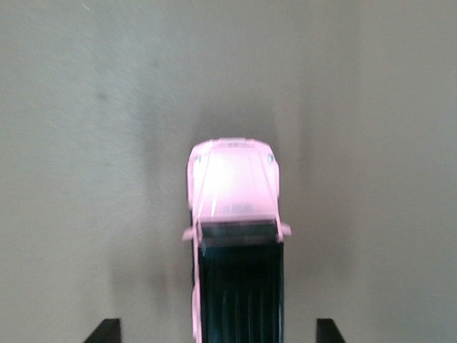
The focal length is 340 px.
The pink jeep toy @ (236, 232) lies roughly 5.1cm from the fingertips.
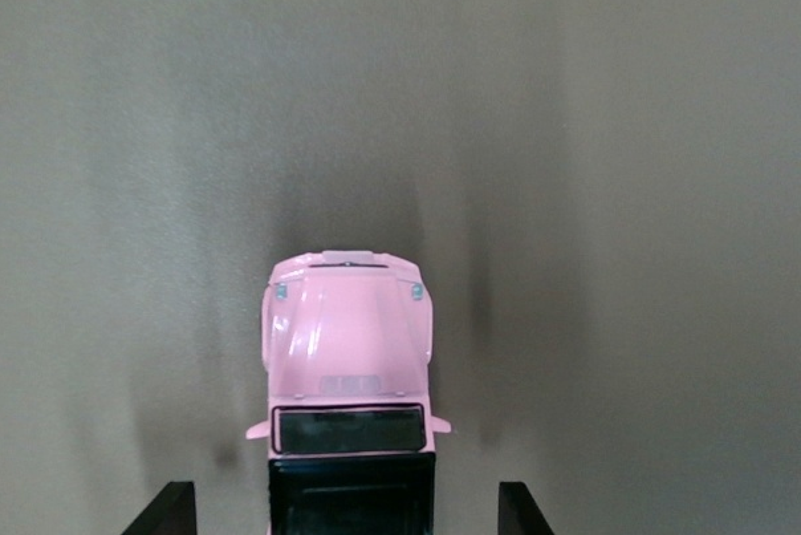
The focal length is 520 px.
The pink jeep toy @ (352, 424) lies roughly 4.1cm from the fingertips.
